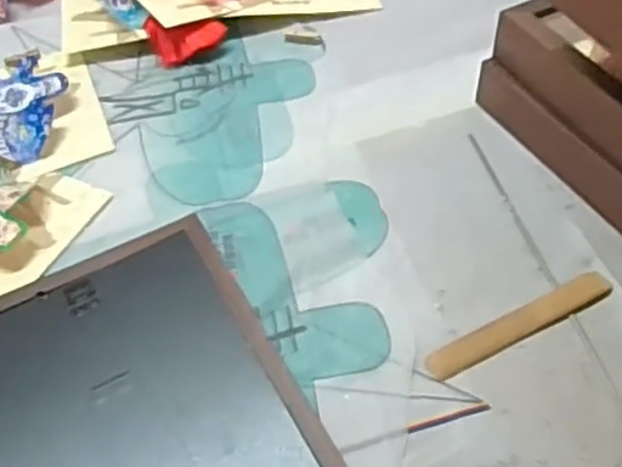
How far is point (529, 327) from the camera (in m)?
0.512
